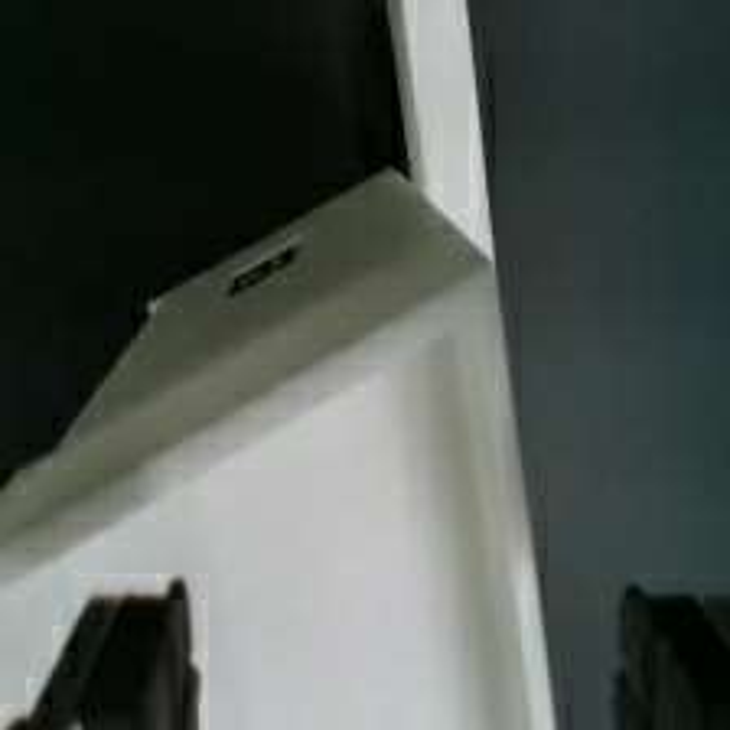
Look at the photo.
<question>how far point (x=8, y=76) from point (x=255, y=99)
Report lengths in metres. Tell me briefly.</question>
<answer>Straight-line distance, point (x=8, y=76) to point (x=255, y=99): 0.086 m.</answer>
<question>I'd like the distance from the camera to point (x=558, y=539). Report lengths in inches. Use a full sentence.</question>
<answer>The range from the camera to point (x=558, y=539) is 9.3 in.</answer>
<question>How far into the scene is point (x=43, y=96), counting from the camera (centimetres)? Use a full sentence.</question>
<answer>Seen from the camera, point (x=43, y=96) lies at a depth of 18.5 cm.</answer>
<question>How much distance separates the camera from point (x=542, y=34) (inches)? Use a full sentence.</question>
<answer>Measured from the camera, point (x=542, y=34) is 7.9 in away.</answer>
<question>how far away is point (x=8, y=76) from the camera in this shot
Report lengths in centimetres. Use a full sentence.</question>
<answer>Relative to the camera, point (x=8, y=76) sits at a depth of 18.2 cm.</answer>
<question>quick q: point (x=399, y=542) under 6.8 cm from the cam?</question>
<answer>No</answer>
